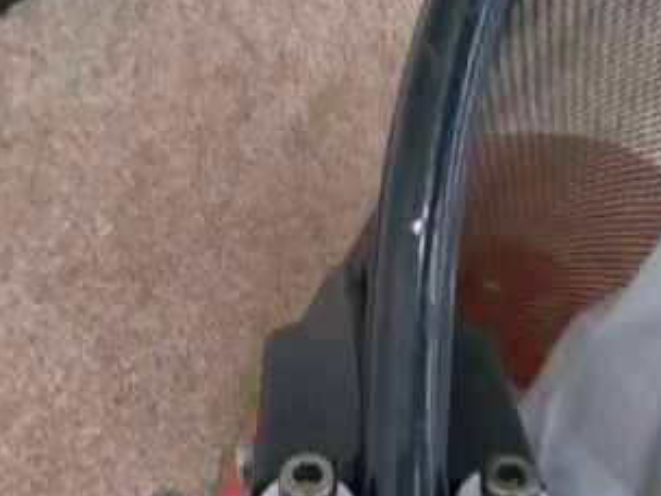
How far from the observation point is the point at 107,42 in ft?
1.182

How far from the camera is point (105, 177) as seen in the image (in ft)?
1.134

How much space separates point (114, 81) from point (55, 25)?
1.40 inches

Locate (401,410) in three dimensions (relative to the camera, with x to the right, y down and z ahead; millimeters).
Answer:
(9, 16, 92)

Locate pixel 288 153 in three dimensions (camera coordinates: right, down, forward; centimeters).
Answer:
(-2.2, -3.7, 37.5)

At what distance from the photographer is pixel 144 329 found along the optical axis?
0.334 meters

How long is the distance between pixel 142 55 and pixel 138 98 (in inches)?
0.71

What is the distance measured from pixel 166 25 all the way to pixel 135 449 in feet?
0.541

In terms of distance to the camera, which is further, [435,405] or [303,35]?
[303,35]

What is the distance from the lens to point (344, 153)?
1.257ft

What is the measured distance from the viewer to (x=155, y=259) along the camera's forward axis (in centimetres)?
34.3

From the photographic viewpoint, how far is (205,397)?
33.5 cm

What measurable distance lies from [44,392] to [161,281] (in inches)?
2.62

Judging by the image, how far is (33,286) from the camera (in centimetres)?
32.4

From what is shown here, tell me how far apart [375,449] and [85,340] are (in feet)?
0.860

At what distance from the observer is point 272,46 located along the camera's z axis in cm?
38.6

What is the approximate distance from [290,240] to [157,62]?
0.319 feet

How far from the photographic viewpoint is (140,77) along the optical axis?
0.362 meters

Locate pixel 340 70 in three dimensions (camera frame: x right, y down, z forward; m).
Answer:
(0.005, -0.073, 0.394)

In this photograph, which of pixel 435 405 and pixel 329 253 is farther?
pixel 329 253

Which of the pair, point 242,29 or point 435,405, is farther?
point 242,29
